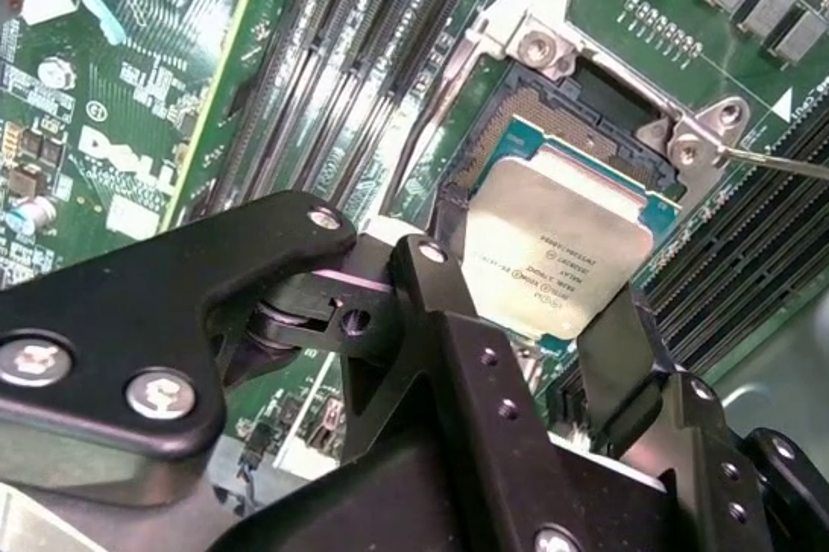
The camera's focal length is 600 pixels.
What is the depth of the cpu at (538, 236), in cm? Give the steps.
Actual size ≈ 4.4 cm
Endpoints: (470, 198), (623, 283)
Apparent size = √((623 - 470)² + (283 - 198)²) = 175 px
Depth = focal length × actual size / apparent size = 600 × 4.4 / 175 = 15.1 cm
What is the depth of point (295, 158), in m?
0.158
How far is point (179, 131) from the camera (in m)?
0.158
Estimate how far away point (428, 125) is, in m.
0.153
